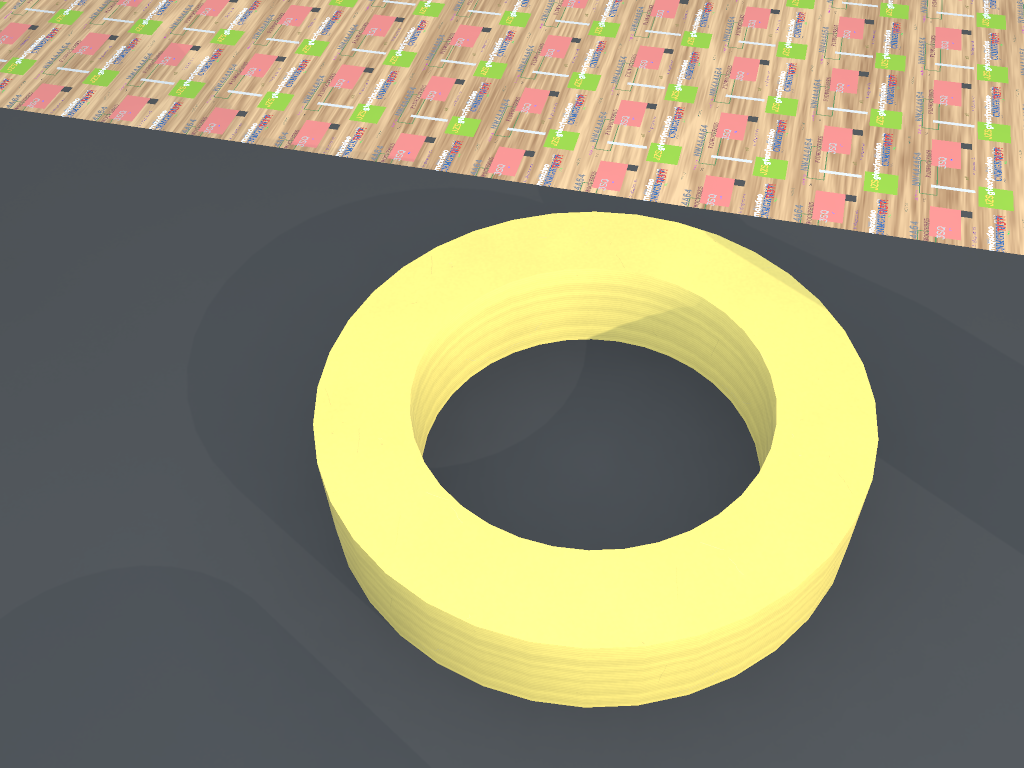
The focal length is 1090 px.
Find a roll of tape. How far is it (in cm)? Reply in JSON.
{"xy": [611, 598], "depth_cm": 19.6}
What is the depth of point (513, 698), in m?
0.210
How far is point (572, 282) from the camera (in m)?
0.255
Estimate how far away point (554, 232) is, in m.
0.260
